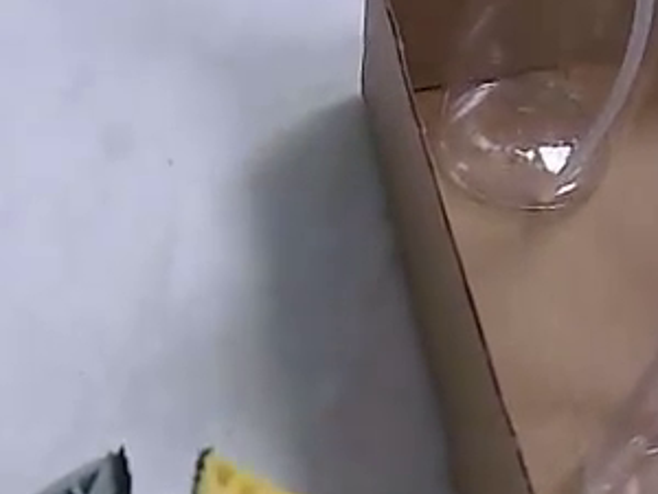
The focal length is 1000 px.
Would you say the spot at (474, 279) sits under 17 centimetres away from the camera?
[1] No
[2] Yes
1
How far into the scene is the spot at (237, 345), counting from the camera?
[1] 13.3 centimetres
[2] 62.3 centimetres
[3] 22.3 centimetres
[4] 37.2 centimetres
3
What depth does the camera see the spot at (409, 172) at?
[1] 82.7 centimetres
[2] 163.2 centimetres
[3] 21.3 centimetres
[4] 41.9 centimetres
3
